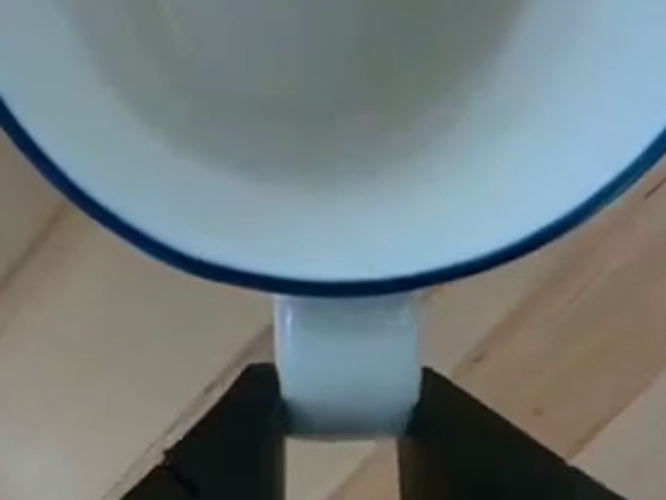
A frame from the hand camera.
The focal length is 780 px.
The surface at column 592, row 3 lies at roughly 103 mm from the camera.
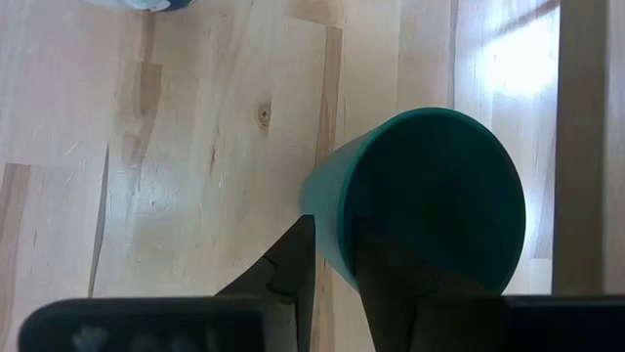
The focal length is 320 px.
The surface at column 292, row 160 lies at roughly 204 mm from the camera.
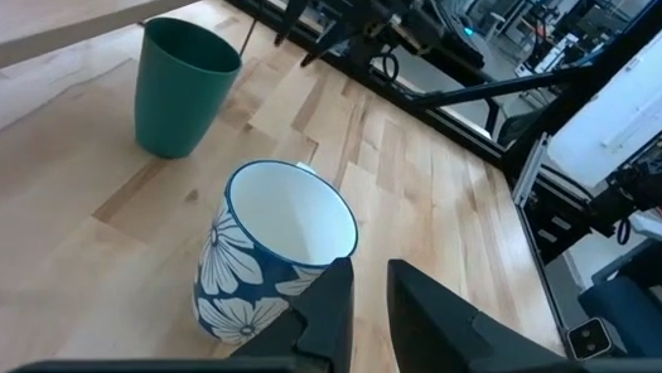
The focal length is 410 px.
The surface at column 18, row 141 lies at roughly 275 mm from the camera.
